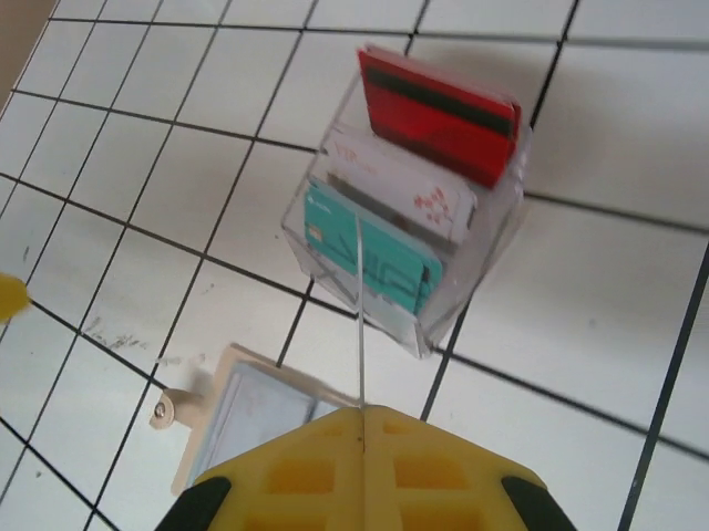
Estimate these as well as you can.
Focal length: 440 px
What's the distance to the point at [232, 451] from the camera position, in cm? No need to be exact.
27
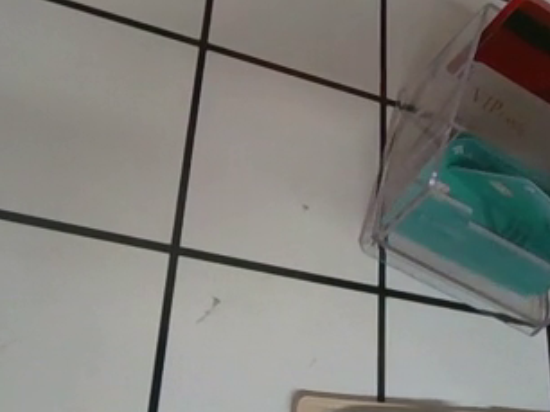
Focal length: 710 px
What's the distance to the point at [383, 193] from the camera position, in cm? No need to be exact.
33
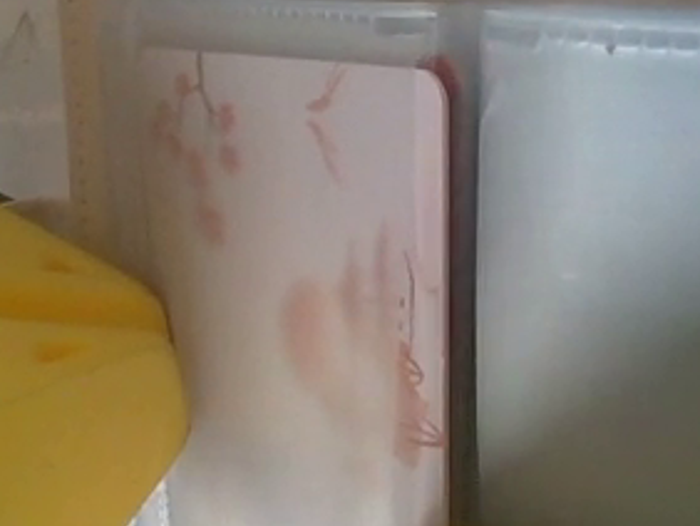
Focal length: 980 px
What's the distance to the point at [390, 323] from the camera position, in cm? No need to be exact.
9
